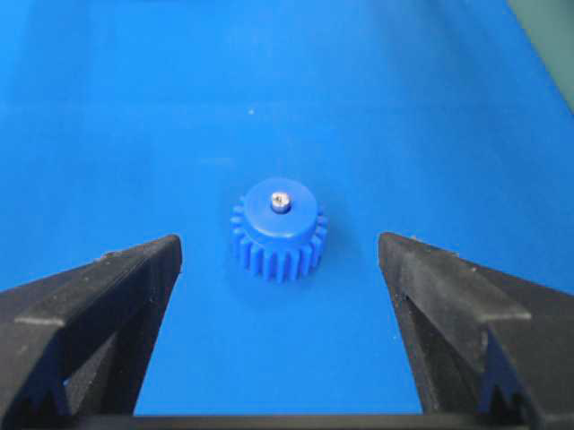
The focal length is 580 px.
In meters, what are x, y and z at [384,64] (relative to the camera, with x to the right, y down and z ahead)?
(0.093, -0.147, 0.538)

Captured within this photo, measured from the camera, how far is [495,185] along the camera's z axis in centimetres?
45.7

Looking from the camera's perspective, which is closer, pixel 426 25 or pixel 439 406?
pixel 439 406

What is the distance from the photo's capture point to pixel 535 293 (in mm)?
97

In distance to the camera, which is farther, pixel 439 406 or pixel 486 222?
pixel 486 222

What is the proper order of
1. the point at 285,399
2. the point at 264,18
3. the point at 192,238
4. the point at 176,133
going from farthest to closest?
the point at 264,18 → the point at 176,133 → the point at 192,238 → the point at 285,399

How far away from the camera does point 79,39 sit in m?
0.53

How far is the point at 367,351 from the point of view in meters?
0.36

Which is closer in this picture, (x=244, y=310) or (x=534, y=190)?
(x=244, y=310)

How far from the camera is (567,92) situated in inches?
20.51

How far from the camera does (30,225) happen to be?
0.40m

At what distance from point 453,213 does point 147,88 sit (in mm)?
271

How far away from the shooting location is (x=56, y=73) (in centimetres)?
49.8

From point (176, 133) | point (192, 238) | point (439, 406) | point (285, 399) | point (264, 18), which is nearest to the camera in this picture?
point (439, 406)

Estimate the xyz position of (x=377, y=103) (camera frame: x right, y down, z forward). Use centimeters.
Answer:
(8.1, -10.4, 50.4)

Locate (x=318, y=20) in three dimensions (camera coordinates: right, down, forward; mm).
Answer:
(35, -200, 574)

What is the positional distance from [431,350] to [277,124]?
0.37 metres

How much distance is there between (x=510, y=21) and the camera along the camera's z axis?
0.60m

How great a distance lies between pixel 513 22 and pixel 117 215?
445 mm

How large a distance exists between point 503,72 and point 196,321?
1.229ft

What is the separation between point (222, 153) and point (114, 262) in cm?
34.2

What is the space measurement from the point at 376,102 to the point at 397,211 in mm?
120

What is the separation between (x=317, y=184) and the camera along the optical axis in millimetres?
443
